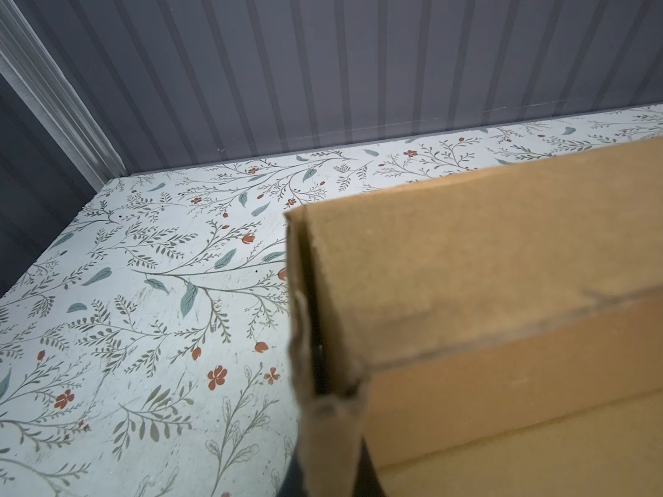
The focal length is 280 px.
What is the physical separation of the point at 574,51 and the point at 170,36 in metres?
0.569

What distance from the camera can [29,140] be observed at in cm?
39.6

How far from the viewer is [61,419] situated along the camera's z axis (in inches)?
8.48

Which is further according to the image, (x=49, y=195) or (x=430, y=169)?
(x=49, y=195)

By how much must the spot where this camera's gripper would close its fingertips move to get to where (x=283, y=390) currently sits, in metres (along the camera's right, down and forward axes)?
(-0.034, 0.049, 0.115)

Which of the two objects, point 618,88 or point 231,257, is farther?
point 618,88

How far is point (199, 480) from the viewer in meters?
0.179

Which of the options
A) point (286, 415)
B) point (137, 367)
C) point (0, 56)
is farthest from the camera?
point (0, 56)

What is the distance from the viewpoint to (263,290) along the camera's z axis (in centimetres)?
27.5

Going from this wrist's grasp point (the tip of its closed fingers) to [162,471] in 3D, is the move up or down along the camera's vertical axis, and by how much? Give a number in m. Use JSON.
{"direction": "down", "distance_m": 0.088}

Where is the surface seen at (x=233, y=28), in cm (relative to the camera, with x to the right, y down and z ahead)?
(-13.3, -28.0, 37.8)

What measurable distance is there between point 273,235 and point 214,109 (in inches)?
10.34

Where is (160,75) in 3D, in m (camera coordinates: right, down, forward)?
(-0.257, -0.243, 0.416)

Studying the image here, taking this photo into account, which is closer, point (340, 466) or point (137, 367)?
point (340, 466)

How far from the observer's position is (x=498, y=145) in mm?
390

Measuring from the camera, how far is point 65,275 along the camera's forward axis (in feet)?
1.066

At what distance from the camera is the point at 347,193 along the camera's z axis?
0.362 m

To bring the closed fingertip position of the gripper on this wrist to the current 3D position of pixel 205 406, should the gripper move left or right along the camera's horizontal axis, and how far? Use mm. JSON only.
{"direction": "left", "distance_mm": 93}

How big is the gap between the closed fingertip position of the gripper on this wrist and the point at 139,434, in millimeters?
191

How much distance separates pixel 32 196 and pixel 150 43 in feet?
0.861

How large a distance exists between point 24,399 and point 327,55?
1.587 feet

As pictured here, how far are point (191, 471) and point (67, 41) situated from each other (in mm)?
533

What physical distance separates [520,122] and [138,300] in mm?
596

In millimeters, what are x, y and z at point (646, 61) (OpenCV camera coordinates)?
(457, -255, 408)

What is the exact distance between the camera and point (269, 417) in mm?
198

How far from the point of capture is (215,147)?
49.4 cm

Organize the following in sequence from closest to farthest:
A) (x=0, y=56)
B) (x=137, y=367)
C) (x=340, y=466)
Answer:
(x=340, y=466)
(x=137, y=367)
(x=0, y=56)
